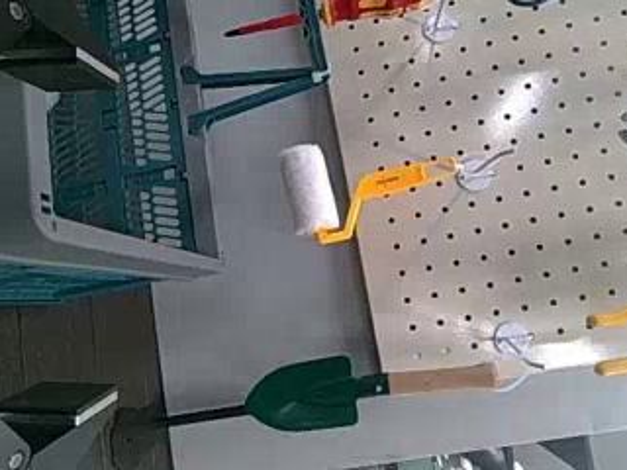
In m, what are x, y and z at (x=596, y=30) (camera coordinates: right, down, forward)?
(0.307, -0.223, 0.451)

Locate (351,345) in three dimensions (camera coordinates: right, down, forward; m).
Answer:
(0.043, 0.126, 0.480)

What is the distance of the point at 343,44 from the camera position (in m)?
0.492

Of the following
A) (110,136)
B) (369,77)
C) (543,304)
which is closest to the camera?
(110,136)

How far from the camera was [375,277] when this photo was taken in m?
0.455

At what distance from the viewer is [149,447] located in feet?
1.507

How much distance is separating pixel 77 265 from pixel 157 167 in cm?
18.0

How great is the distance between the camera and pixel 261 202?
51.2 centimetres

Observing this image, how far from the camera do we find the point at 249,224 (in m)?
0.512

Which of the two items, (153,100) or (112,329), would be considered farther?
(112,329)

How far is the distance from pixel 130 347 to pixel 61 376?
0.099 m

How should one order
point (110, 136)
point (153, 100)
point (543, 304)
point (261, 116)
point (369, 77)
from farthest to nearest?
point (261, 116) → point (369, 77) → point (543, 304) → point (153, 100) → point (110, 136)

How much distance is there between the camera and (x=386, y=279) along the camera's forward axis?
0.453 metres

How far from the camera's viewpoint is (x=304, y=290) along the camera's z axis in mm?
494

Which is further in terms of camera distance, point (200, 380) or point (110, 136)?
point (200, 380)

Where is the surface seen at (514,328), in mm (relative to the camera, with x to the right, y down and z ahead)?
(206, 96, 429)

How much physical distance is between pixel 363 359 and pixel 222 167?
284 millimetres

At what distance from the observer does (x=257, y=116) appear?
52.4 cm

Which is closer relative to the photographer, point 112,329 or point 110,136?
point 110,136

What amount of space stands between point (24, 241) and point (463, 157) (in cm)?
41.1

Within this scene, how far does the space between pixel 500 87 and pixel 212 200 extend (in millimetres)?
334

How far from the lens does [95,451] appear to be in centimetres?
39.1

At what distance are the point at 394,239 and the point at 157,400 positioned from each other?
332 millimetres
